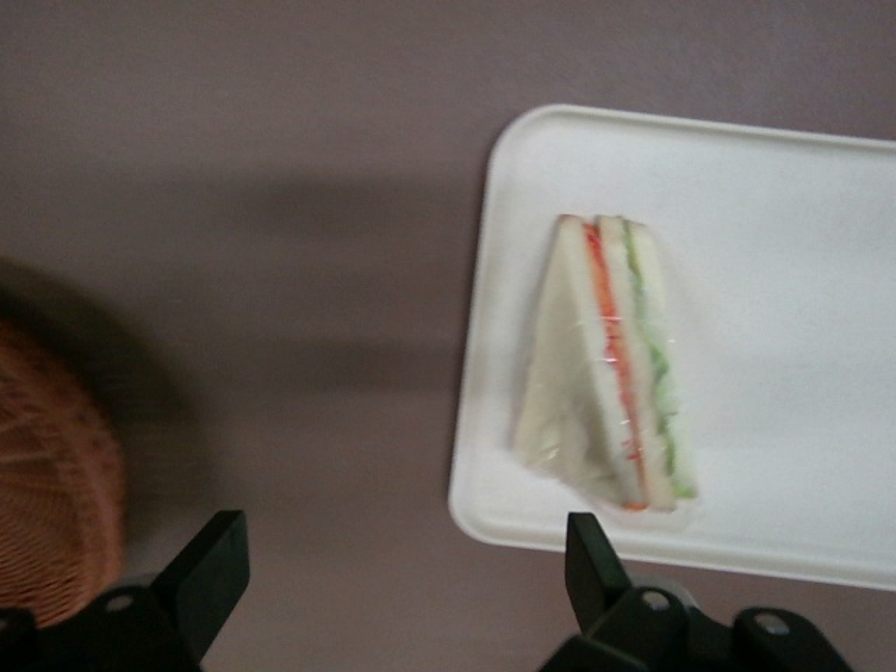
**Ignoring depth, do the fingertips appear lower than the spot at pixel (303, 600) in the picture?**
no

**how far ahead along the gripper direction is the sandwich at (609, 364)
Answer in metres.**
0.093 m

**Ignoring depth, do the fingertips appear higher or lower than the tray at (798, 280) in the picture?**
lower

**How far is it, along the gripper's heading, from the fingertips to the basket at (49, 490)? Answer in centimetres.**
18.7 cm

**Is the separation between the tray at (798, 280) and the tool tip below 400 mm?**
yes

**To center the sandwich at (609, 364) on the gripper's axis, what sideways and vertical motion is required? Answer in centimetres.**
right by 8.6 cm and up by 2.7 cm

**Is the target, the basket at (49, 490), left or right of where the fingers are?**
left

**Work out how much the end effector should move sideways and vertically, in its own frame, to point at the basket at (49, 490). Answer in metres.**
left by 0.255 m and down by 0.078 m

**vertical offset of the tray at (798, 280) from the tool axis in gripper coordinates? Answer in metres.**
up by 0.063 m

